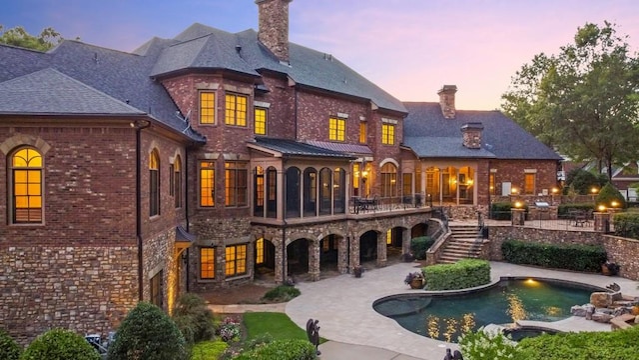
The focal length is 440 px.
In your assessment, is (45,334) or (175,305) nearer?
(45,334)

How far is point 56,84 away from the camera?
12.2 m

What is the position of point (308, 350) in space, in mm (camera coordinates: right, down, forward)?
(-264, 3910, 10195)

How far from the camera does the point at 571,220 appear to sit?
29.3m

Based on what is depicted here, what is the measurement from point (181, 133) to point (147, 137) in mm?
2688

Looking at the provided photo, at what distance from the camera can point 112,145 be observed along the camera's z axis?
38.1 feet

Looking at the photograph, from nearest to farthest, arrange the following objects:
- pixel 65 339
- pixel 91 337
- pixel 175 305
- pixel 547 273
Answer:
1. pixel 65 339
2. pixel 91 337
3. pixel 175 305
4. pixel 547 273

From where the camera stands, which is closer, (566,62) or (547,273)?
(547,273)

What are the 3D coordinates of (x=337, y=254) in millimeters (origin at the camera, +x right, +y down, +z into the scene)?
(1028, 4140, 24703)

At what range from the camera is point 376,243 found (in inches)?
1093

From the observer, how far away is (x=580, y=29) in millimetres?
36562

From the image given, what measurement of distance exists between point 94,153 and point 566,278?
21540 millimetres

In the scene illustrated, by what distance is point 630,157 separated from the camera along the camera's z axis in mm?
36562

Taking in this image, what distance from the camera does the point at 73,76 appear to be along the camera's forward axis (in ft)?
54.5

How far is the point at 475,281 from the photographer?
2002 cm

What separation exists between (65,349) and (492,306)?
14.9 metres

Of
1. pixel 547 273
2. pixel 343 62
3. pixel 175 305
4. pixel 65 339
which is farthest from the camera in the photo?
pixel 343 62

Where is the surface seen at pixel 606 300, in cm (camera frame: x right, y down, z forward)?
(1070, 449, 1655)

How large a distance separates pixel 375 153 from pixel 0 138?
2133 centimetres

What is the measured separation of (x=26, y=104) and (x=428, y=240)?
842 inches

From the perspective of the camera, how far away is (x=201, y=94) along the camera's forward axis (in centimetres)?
1912

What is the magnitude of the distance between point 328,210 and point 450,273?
6749mm

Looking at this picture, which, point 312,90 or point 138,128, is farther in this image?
point 312,90
